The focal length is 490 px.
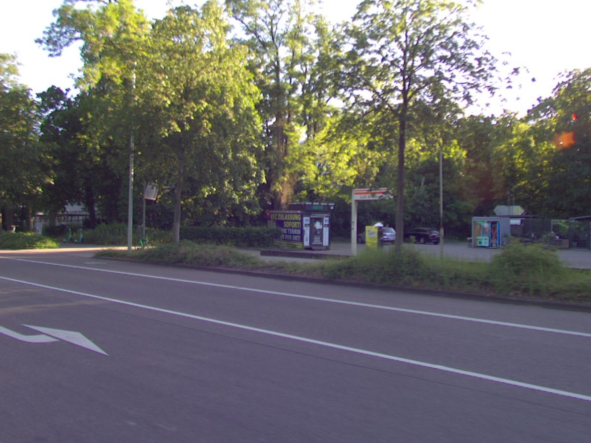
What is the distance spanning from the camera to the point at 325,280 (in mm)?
14100

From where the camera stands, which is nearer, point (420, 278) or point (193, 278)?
point (420, 278)

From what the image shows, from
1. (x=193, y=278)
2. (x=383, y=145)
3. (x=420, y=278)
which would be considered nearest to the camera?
(x=420, y=278)

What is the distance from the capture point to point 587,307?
32.9 ft

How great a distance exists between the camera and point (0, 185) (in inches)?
1255

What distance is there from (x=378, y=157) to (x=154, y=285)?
8.08 m

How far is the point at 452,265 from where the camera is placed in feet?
41.7

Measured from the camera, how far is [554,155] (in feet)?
172

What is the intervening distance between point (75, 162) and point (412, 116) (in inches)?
1237

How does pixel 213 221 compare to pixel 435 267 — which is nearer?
pixel 435 267

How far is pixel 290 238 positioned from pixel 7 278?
24605 millimetres

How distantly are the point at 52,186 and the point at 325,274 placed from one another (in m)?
31.7

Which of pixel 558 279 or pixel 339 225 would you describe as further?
pixel 339 225

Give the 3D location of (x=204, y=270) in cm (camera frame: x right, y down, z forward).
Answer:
(-323, 169, 1746)

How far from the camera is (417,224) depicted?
165ft

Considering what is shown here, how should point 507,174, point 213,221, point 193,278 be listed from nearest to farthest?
point 193,278 < point 213,221 < point 507,174

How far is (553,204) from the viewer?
4902 cm

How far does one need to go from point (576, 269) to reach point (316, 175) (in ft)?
115

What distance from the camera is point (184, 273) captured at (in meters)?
16.6

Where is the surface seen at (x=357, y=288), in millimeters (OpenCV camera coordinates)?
(1673, 1737, 13387)

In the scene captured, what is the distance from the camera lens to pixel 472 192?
51.5m

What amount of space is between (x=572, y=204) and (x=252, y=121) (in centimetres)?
3856

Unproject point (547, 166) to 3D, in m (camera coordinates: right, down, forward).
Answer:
(29.01, -6.17, 57.51)
